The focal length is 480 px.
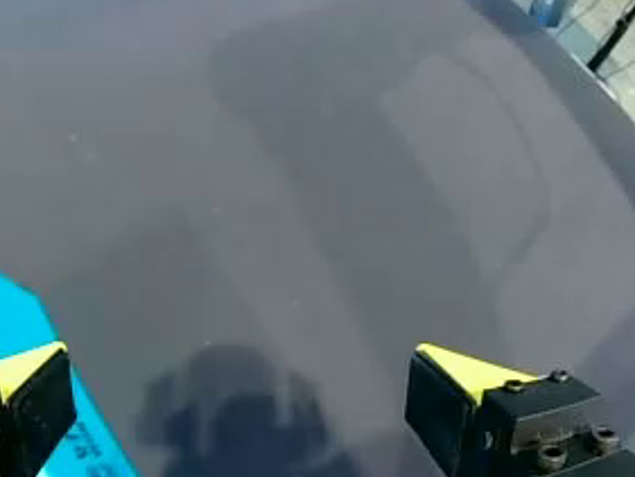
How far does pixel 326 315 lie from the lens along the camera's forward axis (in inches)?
14.70

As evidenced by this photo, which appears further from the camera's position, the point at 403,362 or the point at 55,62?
the point at 55,62

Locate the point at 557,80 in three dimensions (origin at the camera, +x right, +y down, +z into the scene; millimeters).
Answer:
(293, -175, 498)

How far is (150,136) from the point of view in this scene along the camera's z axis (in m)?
0.406

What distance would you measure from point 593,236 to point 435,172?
0.185m

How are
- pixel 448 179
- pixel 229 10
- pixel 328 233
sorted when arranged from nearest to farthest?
pixel 328 233 → pixel 448 179 → pixel 229 10

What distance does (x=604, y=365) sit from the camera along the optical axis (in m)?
0.386

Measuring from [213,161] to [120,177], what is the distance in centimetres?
8.4

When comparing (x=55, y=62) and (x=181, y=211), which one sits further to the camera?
(x=55, y=62)

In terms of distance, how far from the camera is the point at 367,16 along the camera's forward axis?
49.1cm

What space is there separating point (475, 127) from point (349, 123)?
132 millimetres

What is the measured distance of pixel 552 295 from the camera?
0.404 metres

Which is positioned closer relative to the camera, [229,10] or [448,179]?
[448,179]

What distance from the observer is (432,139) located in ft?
1.457

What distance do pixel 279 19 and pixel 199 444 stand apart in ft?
1.375

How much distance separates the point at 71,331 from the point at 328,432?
0.703 feet

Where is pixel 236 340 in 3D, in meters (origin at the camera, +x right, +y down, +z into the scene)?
(-0.060, 0.079, 0.357)

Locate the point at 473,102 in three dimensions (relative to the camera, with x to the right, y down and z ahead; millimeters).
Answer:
(166, -135, 467)

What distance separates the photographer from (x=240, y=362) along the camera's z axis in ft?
1.153

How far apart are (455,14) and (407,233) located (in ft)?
0.963

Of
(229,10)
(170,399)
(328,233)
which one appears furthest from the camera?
(229,10)

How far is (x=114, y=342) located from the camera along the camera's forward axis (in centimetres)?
34.2

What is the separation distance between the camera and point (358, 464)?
337mm
